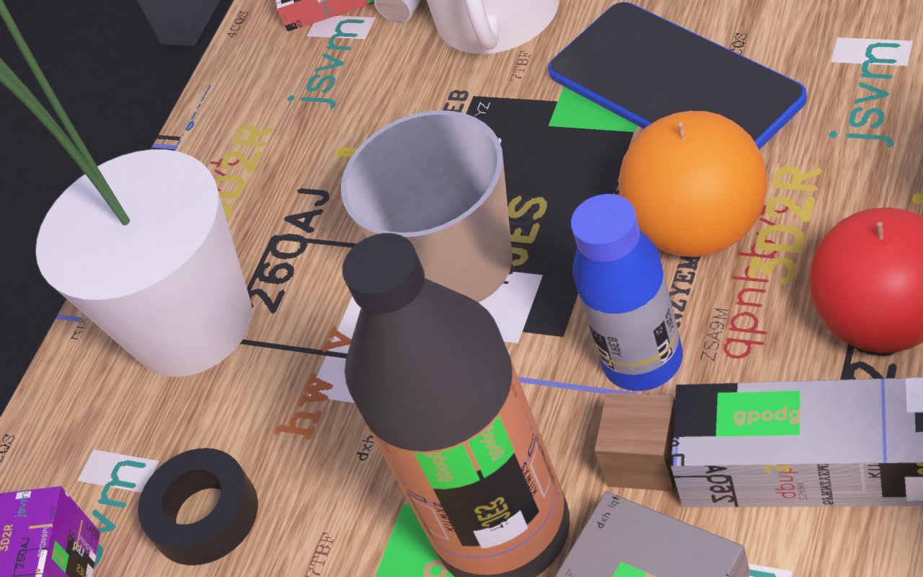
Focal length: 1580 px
### Which has the larger distance to the camera, the phone at (x=672, y=74) or the cube at (x=637, y=441)?
the phone

### Distance of the point at (x=572, y=244) from the lens?
approximately 869 mm

### Taking 2000 mm as the threshold, is the point at (x=657, y=534) beyond it from the camera?
no

### How far back from the lens is the point at (x=837, y=389)?
approximately 724 mm

### Estimate the distance between the camera and the bottle at (x=451, y=417).
approximately 640 mm

